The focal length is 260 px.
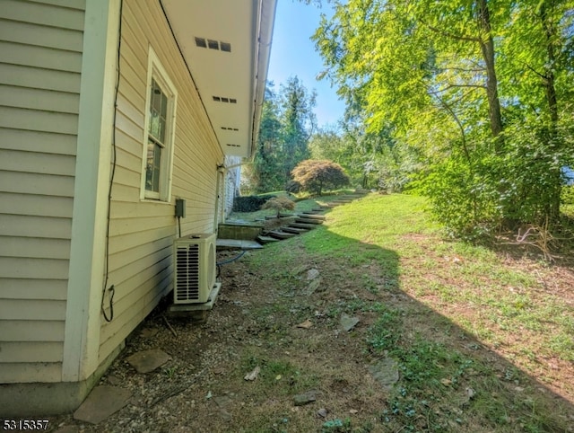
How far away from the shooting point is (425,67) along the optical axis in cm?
587

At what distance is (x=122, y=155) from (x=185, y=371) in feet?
5.95

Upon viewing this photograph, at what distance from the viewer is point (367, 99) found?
6078 millimetres

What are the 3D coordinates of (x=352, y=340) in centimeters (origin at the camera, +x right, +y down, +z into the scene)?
(67, 127, 271)

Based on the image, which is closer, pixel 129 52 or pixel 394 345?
pixel 129 52

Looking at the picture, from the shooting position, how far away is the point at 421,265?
4.20 metres

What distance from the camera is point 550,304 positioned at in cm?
303

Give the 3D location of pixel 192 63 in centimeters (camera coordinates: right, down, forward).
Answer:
(-133, -215, 369)

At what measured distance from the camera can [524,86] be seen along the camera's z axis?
473 centimetres

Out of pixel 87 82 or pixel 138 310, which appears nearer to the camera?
pixel 87 82

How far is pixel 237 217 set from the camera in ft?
40.1

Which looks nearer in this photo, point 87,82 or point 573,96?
point 87,82

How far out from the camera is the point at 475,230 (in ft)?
15.1

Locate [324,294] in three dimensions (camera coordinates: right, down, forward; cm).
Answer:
(54, 112, 378)

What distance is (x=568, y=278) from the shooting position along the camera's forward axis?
351 cm

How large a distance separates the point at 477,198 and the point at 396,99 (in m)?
2.57

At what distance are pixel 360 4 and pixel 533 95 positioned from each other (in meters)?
3.70

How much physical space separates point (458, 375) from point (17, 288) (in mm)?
3210

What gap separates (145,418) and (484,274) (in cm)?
430

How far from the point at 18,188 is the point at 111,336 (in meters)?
1.20

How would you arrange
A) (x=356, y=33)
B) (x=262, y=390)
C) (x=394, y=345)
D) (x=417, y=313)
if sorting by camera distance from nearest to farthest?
(x=262, y=390)
(x=394, y=345)
(x=417, y=313)
(x=356, y=33)

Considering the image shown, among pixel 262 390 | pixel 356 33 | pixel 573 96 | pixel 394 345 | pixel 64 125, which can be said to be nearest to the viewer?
pixel 64 125

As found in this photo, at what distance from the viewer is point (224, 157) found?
9695mm
